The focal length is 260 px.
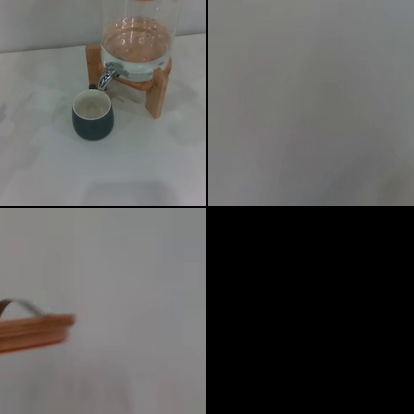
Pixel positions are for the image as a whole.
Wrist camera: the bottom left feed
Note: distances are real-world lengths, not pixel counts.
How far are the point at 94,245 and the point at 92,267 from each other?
0.026 meters

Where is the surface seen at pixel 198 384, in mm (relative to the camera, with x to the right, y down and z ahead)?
(102, 79, 280)

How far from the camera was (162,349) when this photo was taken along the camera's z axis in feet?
0.962

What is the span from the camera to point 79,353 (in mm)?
315

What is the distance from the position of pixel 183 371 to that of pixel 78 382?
121mm

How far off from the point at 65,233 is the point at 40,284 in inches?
2.83

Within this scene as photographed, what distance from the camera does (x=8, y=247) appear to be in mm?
323

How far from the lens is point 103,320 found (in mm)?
313

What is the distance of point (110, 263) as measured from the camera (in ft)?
1.025

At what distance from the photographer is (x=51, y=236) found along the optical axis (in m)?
0.330

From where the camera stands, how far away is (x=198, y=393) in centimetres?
27.7

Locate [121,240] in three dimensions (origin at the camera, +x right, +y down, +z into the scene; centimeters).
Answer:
(2.2, -8.3, 30.8)

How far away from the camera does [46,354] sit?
1.048 ft

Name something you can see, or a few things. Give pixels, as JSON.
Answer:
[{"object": "wooden lid", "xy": [18, 332]}]

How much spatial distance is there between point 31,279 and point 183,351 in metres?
0.198
